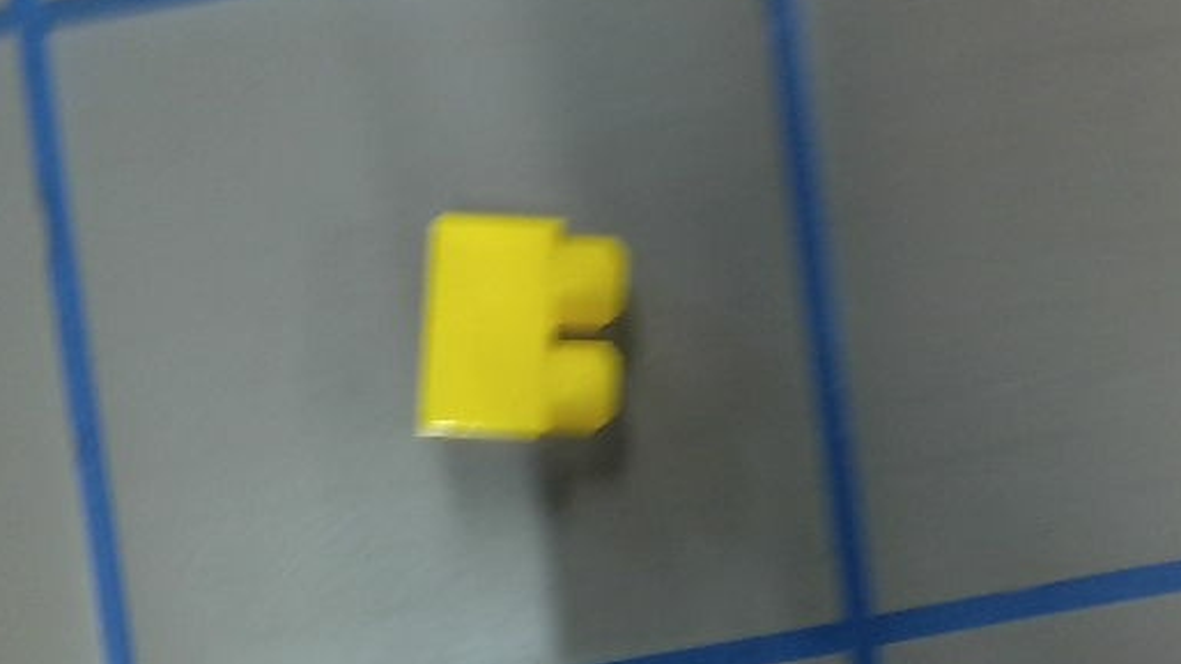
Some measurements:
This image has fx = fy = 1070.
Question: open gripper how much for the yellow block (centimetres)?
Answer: 4.7

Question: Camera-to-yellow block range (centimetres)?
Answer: 28.9

